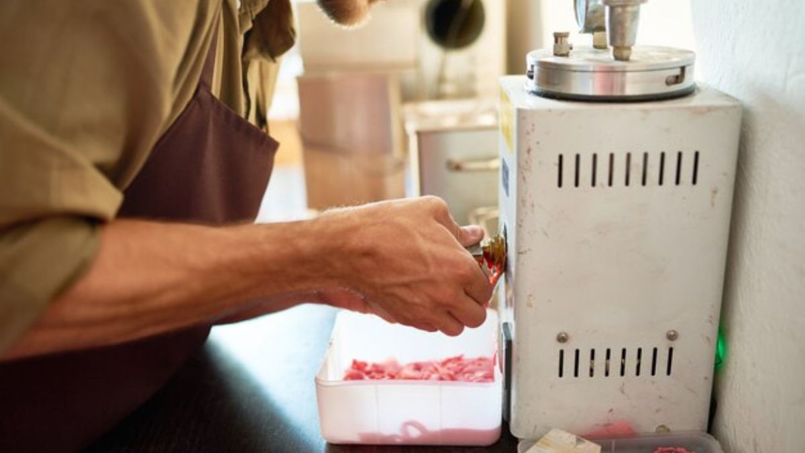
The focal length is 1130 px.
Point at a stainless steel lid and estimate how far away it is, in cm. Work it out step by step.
Location: (612, 73)
Edges: (528, 75), (692, 73)
Size in pixels = √((692 − 528)² + (75 − 73)²) = 164 px
Physical size ≈ 14.8 cm
Depth = focal length × physical size / size in pixels = 1130 × 14.8 / 164 = 102.0 cm
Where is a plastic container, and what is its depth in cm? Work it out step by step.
Location: (406, 397)
Edges: (315, 378), (500, 397)
Size in pixels = √((500 − 315)² + (397 − 378)²) = 186 px
Physical size ≈ 18.7 cm
Depth = focal length × physical size / size in pixels = 1130 × 18.7 / 186 = 113.6 cm
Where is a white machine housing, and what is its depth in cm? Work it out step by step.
Location: (615, 256)
Edges: (599, 430), (624, 105)
Size in pixels = √((624 − 599)² + (430 − 105)²) = 326 px
Physical size ≈ 30.5 cm
Depth = focal length × physical size / size in pixels = 1130 × 30.5 / 326 = 105.7 cm
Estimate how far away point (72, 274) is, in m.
0.895
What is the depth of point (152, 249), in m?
0.944
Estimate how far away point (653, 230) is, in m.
1.037
